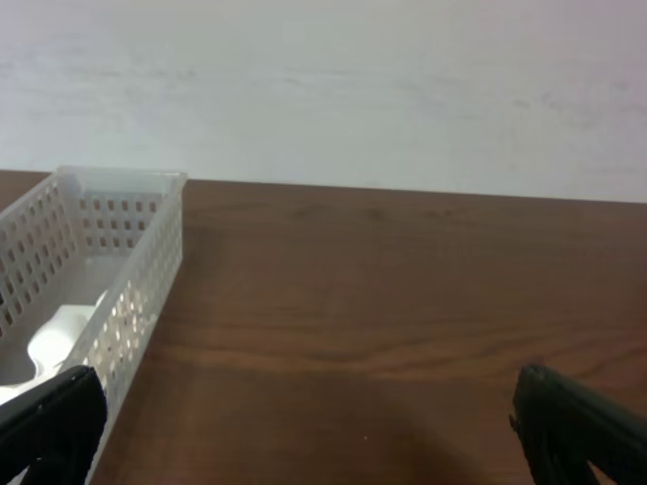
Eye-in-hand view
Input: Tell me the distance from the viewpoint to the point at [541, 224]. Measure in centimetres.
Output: ~57.2 cm
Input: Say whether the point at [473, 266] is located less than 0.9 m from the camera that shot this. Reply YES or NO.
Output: YES
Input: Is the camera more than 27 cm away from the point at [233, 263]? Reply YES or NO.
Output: YES
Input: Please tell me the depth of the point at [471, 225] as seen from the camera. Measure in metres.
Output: ~0.554 m
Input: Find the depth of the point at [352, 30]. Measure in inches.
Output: ~20.3 in
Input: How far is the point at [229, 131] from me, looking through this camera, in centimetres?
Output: ~57.6 cm
